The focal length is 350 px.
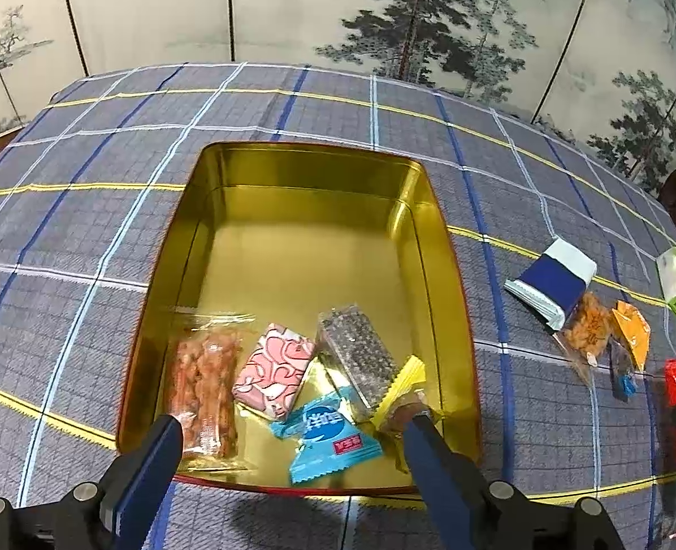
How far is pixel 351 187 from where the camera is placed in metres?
0.294

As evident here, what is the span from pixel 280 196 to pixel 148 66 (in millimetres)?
461

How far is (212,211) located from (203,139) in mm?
125

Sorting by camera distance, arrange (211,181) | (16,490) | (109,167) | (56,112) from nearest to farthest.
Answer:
(16,490) → (211,181) → (109,167) → (56,112)

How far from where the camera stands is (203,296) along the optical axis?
223mm

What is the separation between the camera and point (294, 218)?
0.277m

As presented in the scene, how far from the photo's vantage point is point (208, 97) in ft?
1.314

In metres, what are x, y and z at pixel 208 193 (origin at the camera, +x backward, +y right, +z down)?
(-0.265, -0.103, -0.069)

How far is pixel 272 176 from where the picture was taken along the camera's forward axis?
28.3cm

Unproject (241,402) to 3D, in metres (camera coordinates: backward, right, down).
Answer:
(-0.172, -0.051, 0.068)

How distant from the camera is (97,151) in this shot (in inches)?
12.39

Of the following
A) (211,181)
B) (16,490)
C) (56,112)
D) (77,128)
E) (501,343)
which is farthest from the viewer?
(56,112)

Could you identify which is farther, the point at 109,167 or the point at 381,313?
the point at 109,167

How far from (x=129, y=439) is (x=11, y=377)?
0.142 meters

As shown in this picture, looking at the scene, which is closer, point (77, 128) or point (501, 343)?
point (501, 343)

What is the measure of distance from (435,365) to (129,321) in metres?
0.207

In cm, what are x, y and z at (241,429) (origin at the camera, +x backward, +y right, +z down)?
(-17.6, -5.4, 8.6)

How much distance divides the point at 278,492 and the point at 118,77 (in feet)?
2.166

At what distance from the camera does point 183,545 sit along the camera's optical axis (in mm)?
130

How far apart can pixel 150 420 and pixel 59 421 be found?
7.9 centimetres

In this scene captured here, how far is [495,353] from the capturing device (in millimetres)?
232

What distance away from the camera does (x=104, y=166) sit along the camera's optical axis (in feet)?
0.978

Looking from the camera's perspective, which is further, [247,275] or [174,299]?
[247,275]
